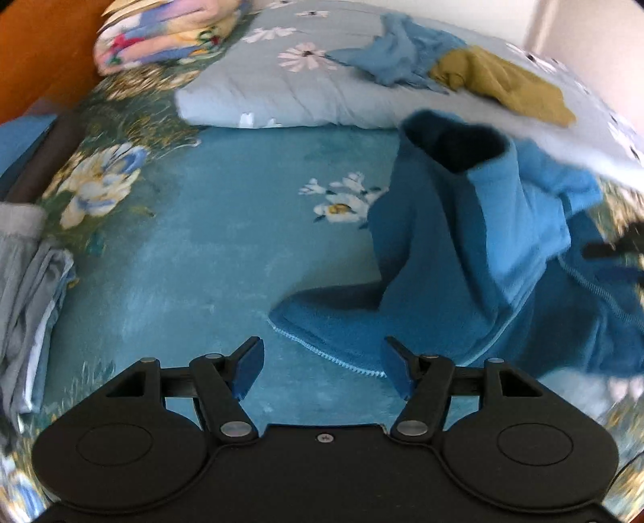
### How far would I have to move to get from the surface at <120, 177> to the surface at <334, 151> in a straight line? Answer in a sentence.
The estimated distance from the surface at <334, 151> to the surface at <120, 177> is 34.8 centimeters.

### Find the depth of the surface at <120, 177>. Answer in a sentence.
The camera sees the surface at <120, 177> at a depth of 38.8 centimeters.

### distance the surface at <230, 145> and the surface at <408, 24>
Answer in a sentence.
The surface at <408, 24> lies at a distance from the surface at <230, 145> of about 45.2 centimeters.

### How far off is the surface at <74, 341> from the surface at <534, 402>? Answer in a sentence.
As the crow flies, the surface at <534, 402> to the surface at <74, 341> is 39.9 centimeters.

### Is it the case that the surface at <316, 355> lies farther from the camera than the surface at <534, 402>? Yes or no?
yes

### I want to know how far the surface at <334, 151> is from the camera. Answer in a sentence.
The camera is separated from the surface at <334, 151> by 41.7 centimeters.

